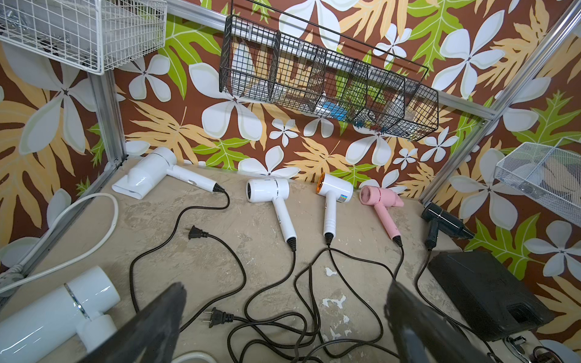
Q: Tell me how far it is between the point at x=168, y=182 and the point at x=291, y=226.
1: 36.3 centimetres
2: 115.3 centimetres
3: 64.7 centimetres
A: 1
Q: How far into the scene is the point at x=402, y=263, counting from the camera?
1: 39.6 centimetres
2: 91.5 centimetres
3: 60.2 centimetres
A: 3
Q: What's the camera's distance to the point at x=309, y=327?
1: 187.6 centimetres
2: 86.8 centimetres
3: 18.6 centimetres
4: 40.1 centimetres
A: 4
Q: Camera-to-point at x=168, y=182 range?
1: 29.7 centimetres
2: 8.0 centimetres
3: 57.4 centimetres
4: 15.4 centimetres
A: 3
